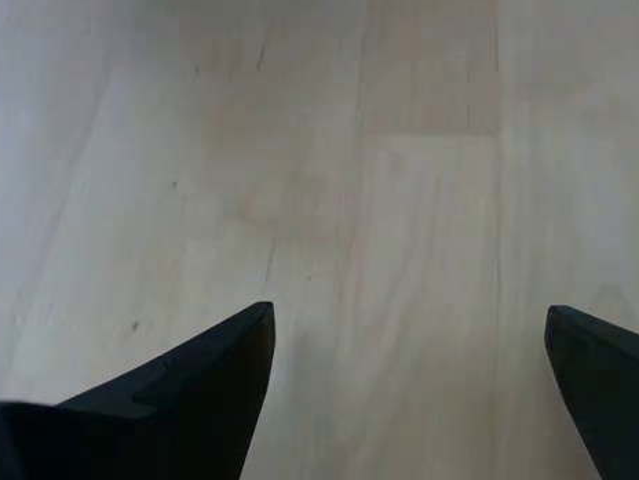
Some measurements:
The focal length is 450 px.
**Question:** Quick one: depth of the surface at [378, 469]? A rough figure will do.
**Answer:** about 11 cm

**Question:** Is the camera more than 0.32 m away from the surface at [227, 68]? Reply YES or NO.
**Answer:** NO

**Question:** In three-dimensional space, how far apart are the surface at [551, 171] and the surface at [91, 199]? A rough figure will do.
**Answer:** about 15 cm

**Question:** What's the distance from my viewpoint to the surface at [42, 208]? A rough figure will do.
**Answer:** about 16 cm

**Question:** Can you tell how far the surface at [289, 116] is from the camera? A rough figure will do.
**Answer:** about 15 cm

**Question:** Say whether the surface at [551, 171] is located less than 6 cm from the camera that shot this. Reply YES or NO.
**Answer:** NO

